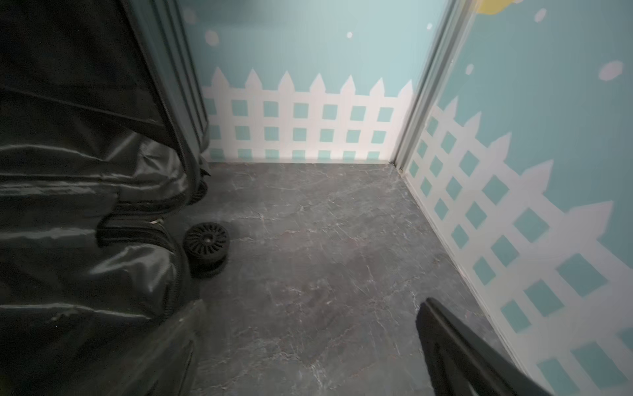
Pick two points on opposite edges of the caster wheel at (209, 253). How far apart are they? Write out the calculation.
Actual size: about 6.4 cm
Opposite edges: (200, 223), (216, 274)
Apparent size = sqrt((216 - 200)^2 + (274 - 223)^2) = 53 px
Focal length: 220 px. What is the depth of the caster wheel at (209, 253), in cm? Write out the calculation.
Distance from the camera = focal length * actual size / apparent size = 220 * 6.4 / 53 = 26.6 cm
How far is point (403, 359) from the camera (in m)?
0.24
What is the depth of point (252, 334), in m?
0.24
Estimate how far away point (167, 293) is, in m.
0.22
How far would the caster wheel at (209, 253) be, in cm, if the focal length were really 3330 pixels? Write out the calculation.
Distance from the camera = focal length * actual size / apparent size = 3330 * 6.4 / 53 = 402.1 cm
